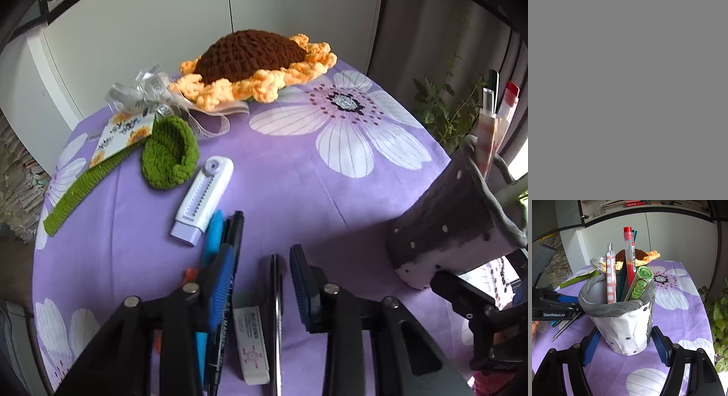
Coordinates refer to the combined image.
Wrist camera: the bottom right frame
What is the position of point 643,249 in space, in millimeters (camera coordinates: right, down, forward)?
(99, -349, 598)

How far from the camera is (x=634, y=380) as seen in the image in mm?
85

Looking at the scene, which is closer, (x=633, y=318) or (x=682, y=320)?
(x=633, y=318)

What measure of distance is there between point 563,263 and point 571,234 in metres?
0.477

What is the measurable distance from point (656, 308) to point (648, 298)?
13.1 cm

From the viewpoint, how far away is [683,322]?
0.480 feet

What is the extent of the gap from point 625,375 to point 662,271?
321 mm

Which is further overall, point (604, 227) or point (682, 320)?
point (604, 227)

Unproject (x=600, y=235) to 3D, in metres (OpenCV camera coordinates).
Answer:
(-0.226, -0.497, 0.584)

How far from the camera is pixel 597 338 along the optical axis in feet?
0.323

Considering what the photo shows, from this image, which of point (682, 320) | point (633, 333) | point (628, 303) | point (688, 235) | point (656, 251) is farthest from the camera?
point (688, 235)

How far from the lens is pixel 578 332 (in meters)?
0.158

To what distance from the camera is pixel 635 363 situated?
0.106m

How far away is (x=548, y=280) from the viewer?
120.0 centimetres

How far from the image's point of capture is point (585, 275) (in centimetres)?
32.7

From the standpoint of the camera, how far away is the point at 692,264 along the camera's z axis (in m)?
0.546

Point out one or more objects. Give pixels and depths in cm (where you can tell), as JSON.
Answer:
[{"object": "pink checked pen", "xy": [610, 275], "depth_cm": 9.7}, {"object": "green marker", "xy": [640, 284], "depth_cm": 5.7}, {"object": "red pen", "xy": [630, 254], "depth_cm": 8.2}, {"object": "potted plant", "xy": [726, 314]}]

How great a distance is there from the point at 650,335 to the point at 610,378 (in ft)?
0.276
